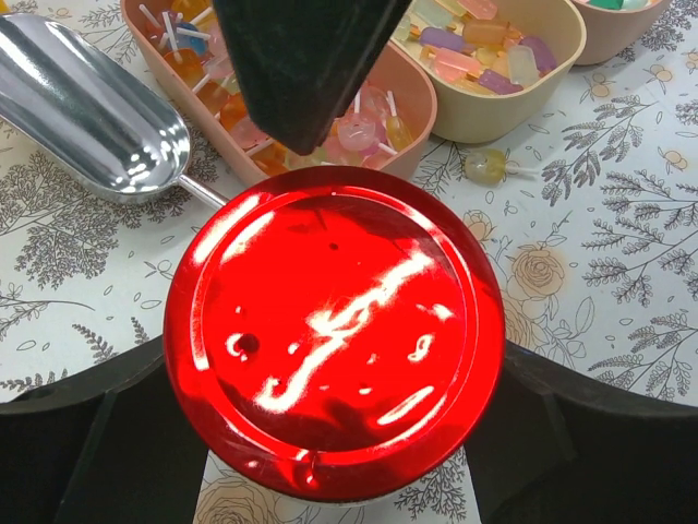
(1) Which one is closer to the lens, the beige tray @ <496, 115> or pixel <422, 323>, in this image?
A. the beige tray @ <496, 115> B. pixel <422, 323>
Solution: B.
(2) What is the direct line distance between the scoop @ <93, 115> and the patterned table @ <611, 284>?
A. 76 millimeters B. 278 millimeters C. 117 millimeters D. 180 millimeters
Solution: B.
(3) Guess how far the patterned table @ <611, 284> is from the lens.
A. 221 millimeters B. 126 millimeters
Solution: A.
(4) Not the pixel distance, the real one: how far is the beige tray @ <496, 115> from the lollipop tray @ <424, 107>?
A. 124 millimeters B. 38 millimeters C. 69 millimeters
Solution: B.
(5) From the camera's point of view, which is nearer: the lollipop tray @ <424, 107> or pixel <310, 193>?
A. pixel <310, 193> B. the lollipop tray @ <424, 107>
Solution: A.
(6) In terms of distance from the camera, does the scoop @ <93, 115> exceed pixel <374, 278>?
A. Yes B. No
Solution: A.
